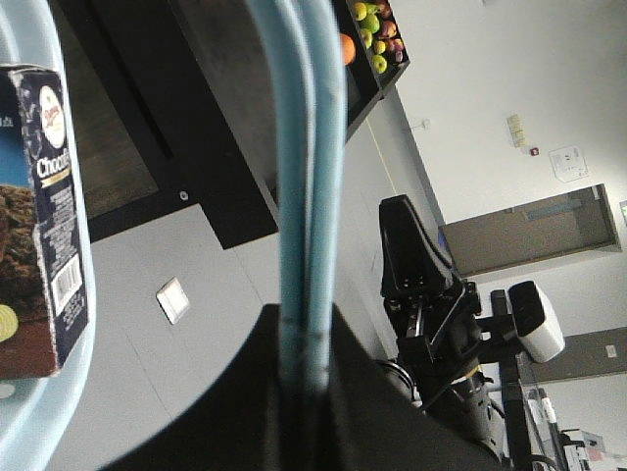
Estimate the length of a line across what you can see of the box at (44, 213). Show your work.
Physical size ~ 12.3 cm
Edge pixels: (44, 69), (44, 376)
Size in pixels = 376 - 69 = 307 px
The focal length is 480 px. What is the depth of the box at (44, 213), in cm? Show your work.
Distance from the camera = focal length * physical size / size in pixels = 480 * 12.3 / 307 = 19.2 cm
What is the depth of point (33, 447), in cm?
20.7
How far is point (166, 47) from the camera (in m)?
0.608
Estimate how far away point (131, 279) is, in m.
1.372
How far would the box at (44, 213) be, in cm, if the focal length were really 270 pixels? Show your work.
Distance from the camera = focal length * physical size / size in pixels = 270 * 12.3 / 307 = 10.8 cm
